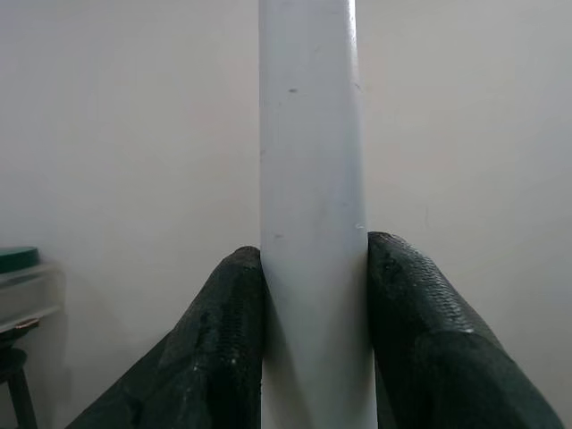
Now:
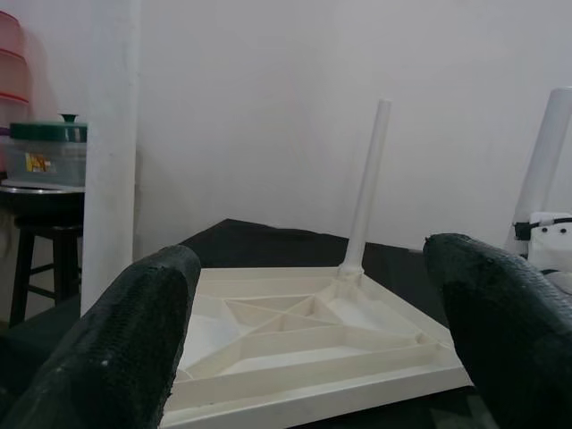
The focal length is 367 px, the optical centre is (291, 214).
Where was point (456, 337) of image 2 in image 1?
on the gripper
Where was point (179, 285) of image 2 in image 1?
on the gripper
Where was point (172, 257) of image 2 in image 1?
on the gripper
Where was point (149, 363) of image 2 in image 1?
on the gripper
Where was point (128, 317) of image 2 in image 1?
on the gripper
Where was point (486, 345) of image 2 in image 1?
on the gripper
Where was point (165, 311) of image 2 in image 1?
on the gripper
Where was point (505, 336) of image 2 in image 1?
on the gripper
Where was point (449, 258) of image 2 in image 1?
on the gripper
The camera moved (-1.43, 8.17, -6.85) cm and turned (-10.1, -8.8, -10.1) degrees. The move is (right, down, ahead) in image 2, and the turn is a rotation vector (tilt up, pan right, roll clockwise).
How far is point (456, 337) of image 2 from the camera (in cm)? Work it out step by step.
In image 1: it moves with the camera, so can't triangulate
Depth by eye ≈ 8.3 cm
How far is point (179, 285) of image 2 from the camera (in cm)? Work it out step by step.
In image 1: it moves with the camera, so can't triangulate
Depth by eye ≈ 8.1 cm
